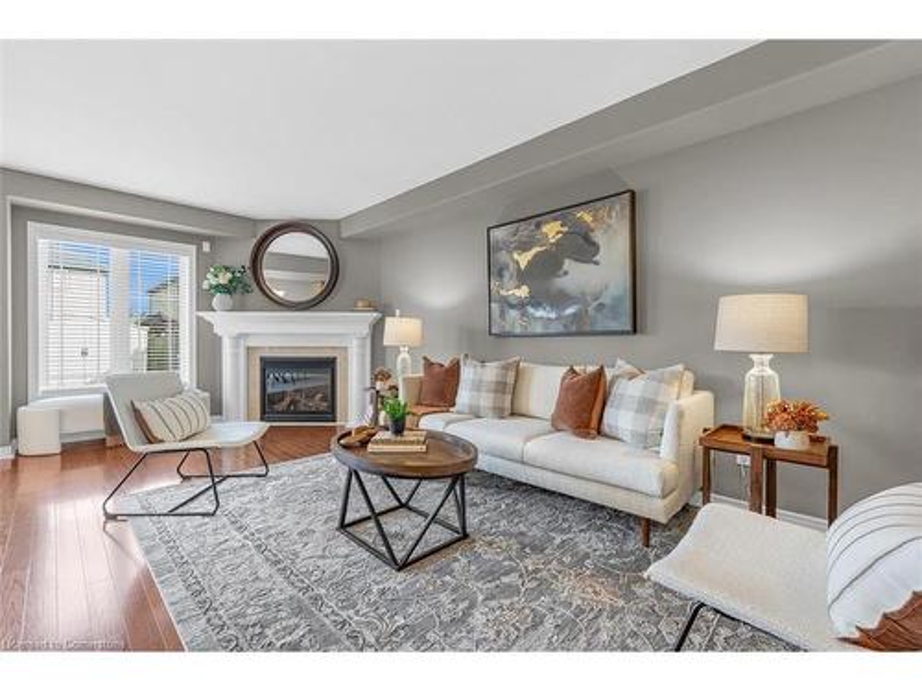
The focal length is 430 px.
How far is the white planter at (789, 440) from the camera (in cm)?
195.4
